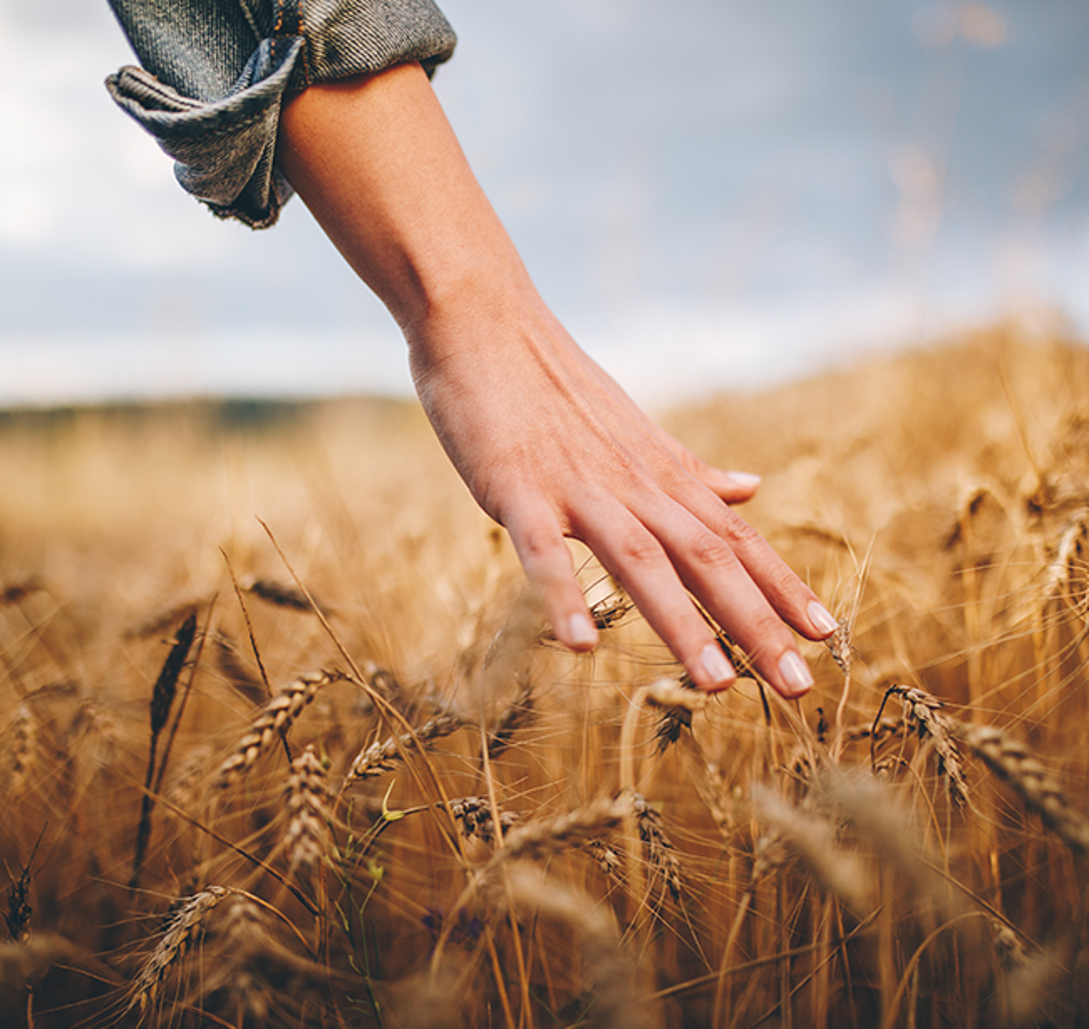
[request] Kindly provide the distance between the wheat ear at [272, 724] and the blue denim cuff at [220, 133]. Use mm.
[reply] roughly 219 mm
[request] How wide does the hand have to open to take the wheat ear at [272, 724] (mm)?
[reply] I'd put it at 10 mm.
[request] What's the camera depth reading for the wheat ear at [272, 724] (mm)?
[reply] Close to 231 mm.
